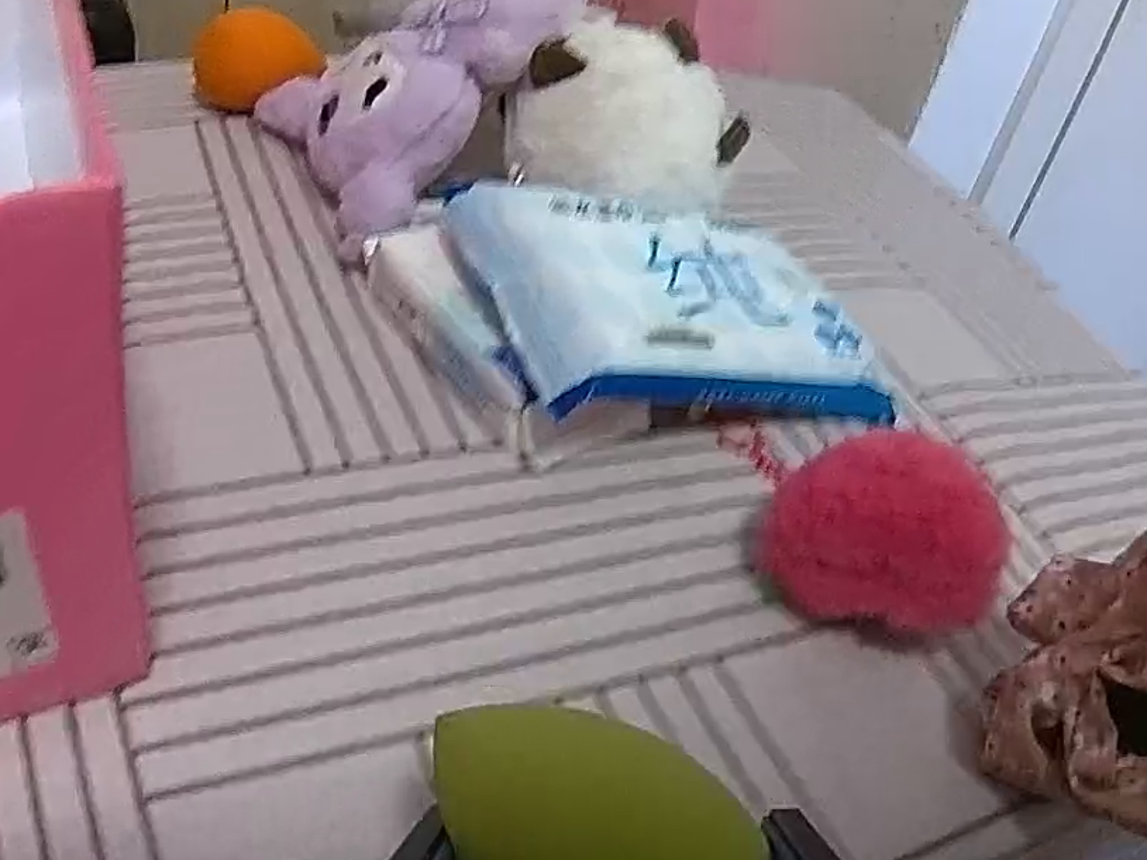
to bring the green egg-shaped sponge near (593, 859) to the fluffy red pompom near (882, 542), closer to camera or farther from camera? farther
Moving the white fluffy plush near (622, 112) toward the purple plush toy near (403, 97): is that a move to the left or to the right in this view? left
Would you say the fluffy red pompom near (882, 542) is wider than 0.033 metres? yes
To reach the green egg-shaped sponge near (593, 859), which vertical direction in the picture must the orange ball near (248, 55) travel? down
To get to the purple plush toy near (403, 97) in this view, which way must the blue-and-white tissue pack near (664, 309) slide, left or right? left
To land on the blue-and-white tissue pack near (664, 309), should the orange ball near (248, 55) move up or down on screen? down
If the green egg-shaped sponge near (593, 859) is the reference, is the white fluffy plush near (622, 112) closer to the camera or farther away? farther
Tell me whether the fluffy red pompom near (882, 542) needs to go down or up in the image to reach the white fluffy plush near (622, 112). up
